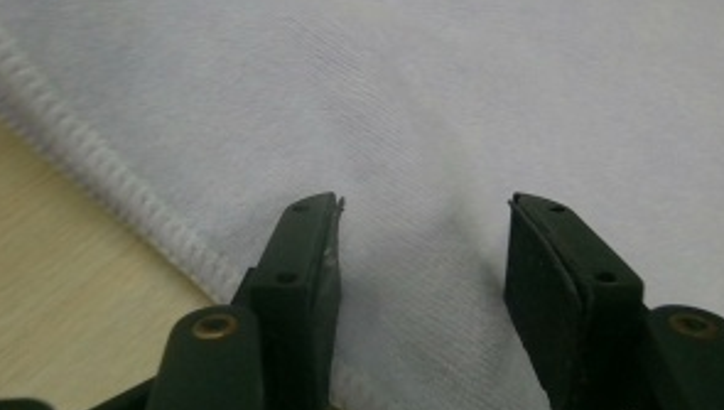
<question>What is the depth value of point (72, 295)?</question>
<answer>11.6 centimetres</answer>
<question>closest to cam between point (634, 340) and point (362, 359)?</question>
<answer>Point (634, 340)</answer>
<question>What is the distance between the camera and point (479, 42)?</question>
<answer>17.1 centimetres</answer>
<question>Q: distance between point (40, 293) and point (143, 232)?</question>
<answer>3.4 centimetres</answer>
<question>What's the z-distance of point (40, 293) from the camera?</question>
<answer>11.5 centimetres</answer>
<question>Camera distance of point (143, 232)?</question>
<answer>10.1 centimetres</answer>
